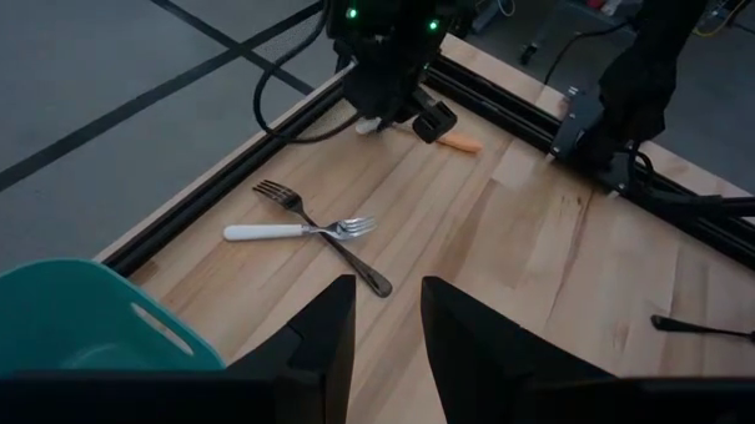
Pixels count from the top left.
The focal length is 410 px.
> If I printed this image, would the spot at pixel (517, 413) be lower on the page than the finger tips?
Yes.
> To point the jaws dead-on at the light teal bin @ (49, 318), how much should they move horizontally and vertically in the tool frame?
Left 243 mm, down 111 mm.
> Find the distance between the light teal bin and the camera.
300 mm.
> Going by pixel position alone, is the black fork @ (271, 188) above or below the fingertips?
Above.
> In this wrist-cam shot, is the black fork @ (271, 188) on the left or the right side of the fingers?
Left.
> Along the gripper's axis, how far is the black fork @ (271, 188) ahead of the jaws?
371 mm.
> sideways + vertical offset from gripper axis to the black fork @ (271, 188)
Left 115 mm, down 65 mm.
